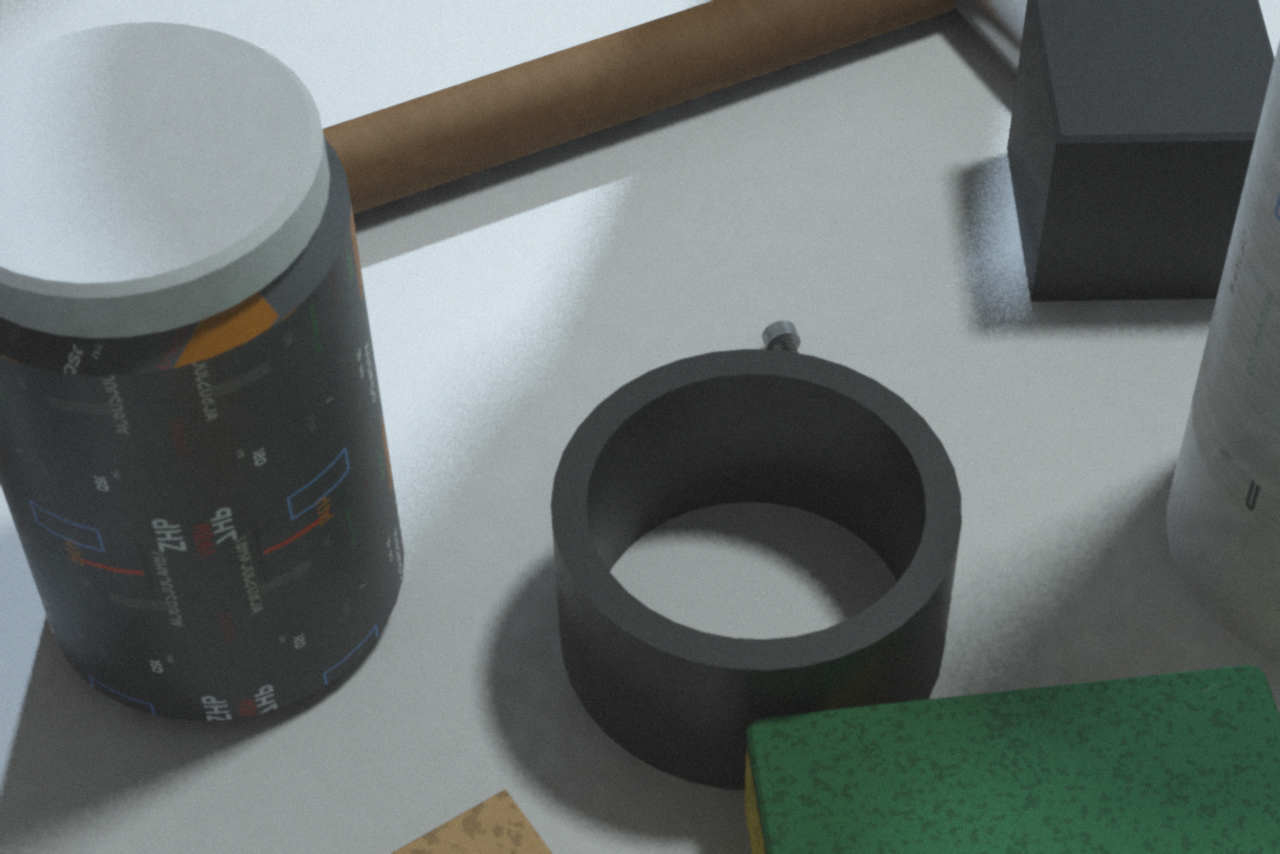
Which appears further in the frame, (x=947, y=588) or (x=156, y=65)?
(x=947, y=588)

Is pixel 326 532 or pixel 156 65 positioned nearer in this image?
pixel 156 65

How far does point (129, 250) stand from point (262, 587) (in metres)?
0.10

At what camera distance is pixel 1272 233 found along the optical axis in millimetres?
484

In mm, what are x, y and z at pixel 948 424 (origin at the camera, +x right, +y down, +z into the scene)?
(79, -1, 607)

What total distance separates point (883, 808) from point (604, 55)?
0.26 m

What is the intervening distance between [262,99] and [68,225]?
1.92 inches

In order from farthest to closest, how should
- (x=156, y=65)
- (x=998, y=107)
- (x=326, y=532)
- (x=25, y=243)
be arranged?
(x=998, y=107) → (x=326, y=532) → (x=156, y=65) → (x=25, y=243)

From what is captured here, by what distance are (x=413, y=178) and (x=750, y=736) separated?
21.4 centimetres

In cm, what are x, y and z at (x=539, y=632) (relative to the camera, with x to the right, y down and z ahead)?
(-2.4, 4.9, 56.7)

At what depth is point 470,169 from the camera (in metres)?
0.66

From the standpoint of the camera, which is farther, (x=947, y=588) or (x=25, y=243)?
(x=947, y=588)

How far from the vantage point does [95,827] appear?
53.4cm

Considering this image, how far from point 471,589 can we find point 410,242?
121 mm

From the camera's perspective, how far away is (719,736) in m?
0.52

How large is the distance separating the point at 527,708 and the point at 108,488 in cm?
12.1

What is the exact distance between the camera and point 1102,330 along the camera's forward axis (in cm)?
62.7

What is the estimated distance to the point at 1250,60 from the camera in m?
0.61

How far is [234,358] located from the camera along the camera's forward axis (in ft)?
1.51

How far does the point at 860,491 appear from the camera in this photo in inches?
22.47

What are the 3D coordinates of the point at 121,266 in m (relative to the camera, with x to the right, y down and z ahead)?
(-0.097, -0.030, 0.445)

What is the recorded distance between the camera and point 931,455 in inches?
21.18

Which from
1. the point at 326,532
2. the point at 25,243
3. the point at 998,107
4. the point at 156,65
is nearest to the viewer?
the point at 25,243
